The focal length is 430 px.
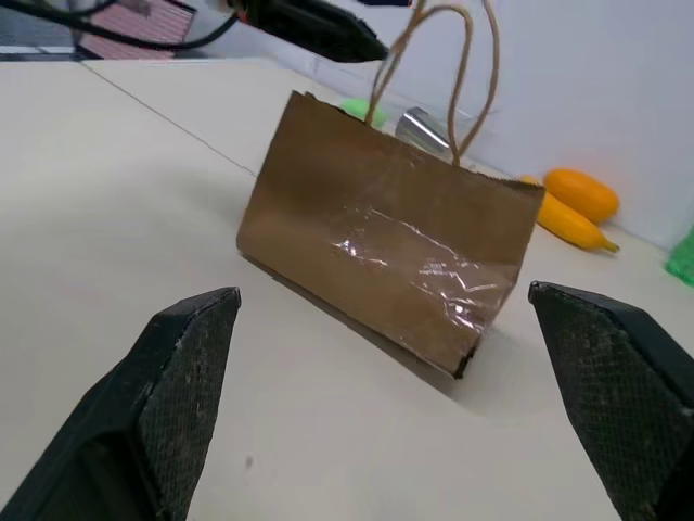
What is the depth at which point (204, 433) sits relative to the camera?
8.0 centimetres

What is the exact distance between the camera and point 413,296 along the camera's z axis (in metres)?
0.29

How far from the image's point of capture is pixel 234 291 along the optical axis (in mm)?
99

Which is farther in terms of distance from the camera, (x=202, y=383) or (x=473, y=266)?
(x=473, y=266)

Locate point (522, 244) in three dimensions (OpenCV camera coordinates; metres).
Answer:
(0.115, -0.010, 0.269)

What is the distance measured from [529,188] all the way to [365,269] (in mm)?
119

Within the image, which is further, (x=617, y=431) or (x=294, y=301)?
(x=294, y=301)

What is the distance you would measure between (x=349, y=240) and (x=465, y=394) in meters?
0.14

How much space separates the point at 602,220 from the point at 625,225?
52 mm

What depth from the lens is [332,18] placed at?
0.764 ft

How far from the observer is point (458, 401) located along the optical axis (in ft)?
0.95

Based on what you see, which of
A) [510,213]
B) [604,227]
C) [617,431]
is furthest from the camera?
[604,227]

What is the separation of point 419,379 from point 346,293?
7.9 centimetres

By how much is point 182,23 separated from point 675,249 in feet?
3.32

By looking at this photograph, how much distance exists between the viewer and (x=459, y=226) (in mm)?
281

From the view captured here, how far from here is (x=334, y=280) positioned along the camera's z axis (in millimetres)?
314

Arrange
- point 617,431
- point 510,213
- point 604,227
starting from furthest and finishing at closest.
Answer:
point 604,227
point 510,213
point 617,431

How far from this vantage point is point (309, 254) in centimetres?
31.9

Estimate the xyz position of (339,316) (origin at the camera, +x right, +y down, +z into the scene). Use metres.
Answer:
(0.000, 0.042, 0.328)

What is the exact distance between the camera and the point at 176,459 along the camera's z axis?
0.219ft

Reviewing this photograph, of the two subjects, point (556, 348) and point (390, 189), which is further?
point (390, 189)

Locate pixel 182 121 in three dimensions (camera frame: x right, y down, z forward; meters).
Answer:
(-0.199, -0.176, 0.536)

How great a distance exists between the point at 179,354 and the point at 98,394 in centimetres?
1.3
